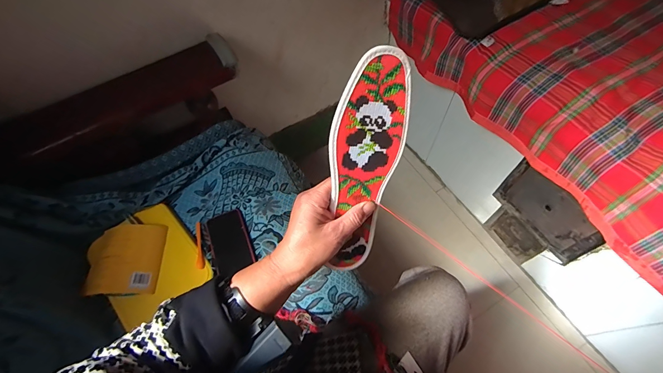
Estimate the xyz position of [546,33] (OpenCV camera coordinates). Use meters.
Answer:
(0.528, -0.376, 0.796)

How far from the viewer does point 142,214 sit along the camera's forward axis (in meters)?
0.736

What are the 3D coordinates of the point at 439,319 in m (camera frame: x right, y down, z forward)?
(0.173, 0.212, 0.518)

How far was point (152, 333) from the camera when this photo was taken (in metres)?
0.316

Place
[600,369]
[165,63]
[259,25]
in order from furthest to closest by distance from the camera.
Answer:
[600,369]
[259,25]
[165,63]

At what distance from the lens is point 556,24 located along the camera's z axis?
32.03 inches

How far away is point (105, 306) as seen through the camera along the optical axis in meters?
0.631

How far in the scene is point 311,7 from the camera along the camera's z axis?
0.834m

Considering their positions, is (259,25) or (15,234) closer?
(15,234)

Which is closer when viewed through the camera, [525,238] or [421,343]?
[421,343]

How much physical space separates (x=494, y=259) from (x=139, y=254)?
3.344 feet

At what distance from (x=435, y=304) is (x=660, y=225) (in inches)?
17.64

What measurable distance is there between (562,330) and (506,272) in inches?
8.42

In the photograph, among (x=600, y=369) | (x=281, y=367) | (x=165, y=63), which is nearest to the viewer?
(x=281, y=367)

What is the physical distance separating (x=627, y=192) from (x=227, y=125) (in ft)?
2.822

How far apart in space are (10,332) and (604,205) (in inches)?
42.27

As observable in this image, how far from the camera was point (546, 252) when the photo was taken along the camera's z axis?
0.935 meters

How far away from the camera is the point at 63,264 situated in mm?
621

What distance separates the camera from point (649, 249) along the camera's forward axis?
24.12 inches

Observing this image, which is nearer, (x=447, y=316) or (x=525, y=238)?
(x=447, y=316)

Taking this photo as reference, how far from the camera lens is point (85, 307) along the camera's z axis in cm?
60.6

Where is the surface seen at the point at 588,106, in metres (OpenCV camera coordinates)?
(0.521, -0.163, 0.656)

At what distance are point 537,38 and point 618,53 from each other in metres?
0.175
